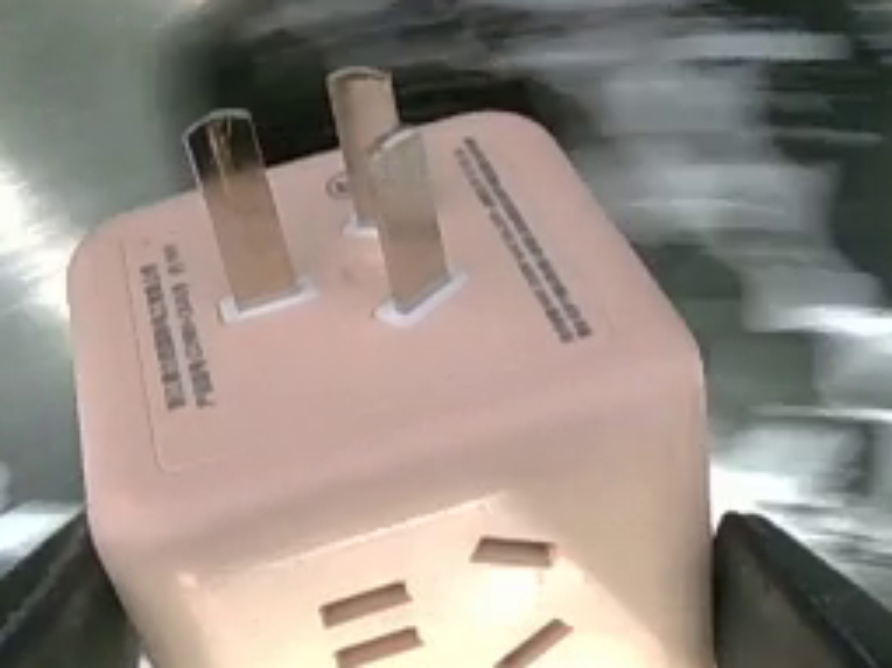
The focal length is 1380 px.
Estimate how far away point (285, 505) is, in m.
0.119
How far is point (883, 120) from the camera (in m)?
0.163
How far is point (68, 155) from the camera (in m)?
0.175
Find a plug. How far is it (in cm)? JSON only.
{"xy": [390, 389], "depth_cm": 12.4}
